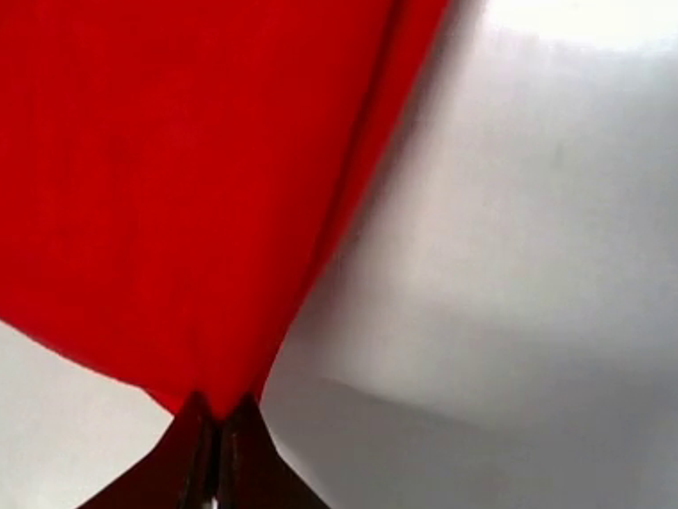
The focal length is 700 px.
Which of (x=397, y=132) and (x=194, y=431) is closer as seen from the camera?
(x=194, y=431)

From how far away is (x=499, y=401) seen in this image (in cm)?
14.3

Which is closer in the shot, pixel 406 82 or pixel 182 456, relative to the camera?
pixel 182 456

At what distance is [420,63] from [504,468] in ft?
0.27

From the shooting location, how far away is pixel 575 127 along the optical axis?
5.02 inches

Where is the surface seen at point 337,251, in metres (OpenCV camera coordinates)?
(-0.001, 0.000, 0.152)

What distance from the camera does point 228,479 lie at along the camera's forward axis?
0.09m

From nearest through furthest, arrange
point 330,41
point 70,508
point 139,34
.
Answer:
point 330,41 → point 139,34 → point 70,508

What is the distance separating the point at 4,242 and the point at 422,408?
0.401ft

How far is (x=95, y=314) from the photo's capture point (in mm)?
174

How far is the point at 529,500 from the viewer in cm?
14.4

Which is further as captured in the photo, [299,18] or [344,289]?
[344,289]

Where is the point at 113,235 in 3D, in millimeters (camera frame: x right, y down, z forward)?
(-55, -5, 166)

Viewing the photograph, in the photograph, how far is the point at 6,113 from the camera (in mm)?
177

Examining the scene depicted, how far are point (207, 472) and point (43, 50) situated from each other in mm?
116

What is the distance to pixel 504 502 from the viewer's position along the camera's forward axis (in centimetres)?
14.6

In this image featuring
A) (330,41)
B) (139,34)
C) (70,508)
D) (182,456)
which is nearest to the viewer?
(182,456)

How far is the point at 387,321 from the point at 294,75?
0.175 ft

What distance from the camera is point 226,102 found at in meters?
0.14

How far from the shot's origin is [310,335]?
159 mm

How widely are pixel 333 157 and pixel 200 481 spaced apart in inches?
2.72

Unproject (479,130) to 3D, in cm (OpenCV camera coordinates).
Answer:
(2.5, -2.2, 13.5)
